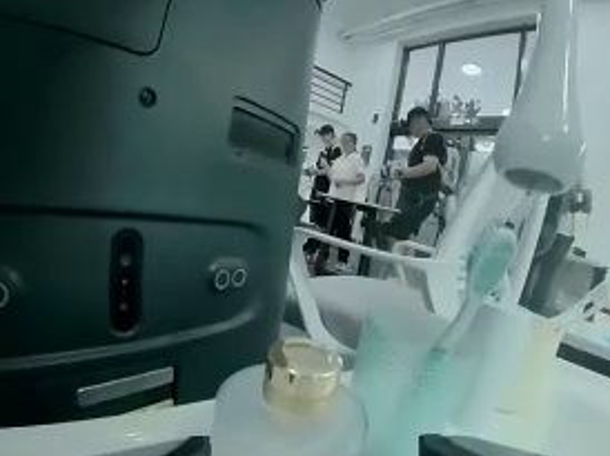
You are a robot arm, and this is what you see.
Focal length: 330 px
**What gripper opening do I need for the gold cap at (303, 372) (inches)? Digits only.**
1.1

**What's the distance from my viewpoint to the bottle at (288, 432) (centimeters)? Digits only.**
11.9

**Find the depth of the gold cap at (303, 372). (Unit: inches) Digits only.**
4.9

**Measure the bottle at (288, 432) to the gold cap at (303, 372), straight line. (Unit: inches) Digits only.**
0.9

